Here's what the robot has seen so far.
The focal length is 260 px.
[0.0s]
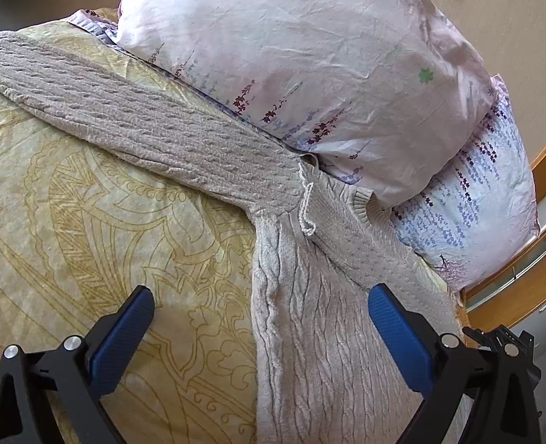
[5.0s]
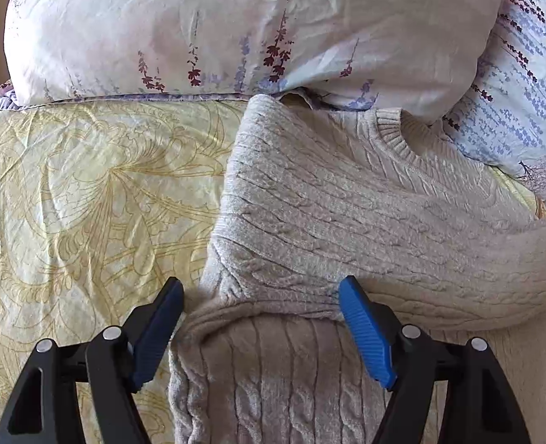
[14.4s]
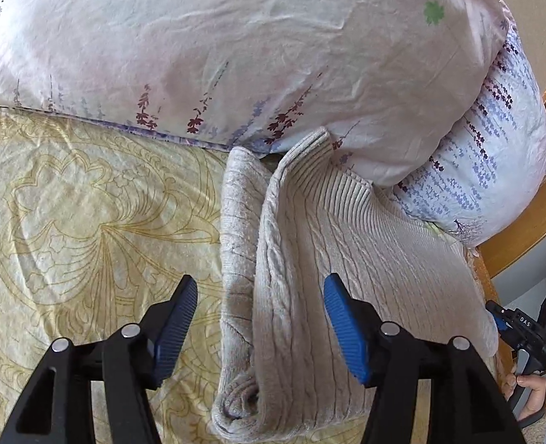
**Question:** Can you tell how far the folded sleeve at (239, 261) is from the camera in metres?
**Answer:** 0.152m

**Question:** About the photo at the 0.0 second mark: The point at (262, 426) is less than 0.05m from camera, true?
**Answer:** No

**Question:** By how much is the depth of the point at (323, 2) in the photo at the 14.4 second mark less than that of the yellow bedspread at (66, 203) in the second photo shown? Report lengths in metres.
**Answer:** 0.020m

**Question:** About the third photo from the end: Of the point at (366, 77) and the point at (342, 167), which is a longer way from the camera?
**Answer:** The point at (342, 167)

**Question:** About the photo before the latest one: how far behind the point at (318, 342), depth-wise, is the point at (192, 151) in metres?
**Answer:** 0.064m

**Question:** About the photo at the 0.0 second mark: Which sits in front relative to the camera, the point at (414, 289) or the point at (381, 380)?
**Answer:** The point at (381, 380)

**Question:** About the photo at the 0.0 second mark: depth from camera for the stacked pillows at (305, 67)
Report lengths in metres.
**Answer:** 0.235m

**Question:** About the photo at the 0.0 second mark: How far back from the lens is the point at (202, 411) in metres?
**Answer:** 0.092m

